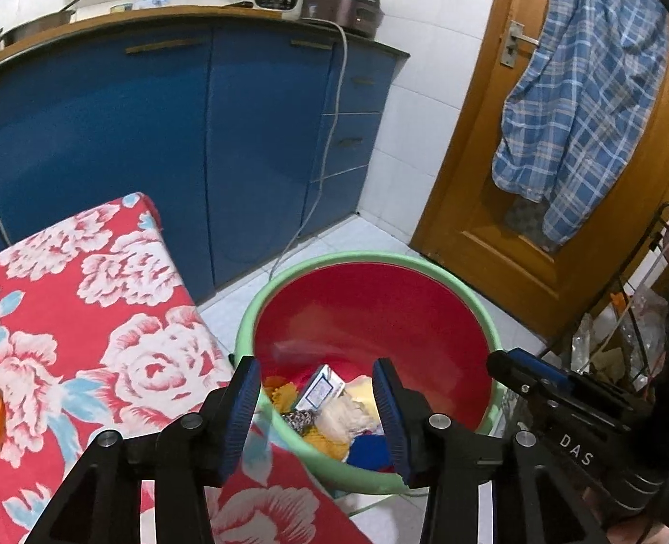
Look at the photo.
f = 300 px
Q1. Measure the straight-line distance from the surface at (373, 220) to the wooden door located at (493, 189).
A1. 58.1 centimetres

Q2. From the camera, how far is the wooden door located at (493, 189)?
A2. 92.3 centimetres

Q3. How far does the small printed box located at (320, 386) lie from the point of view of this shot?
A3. 42.2 centimetres

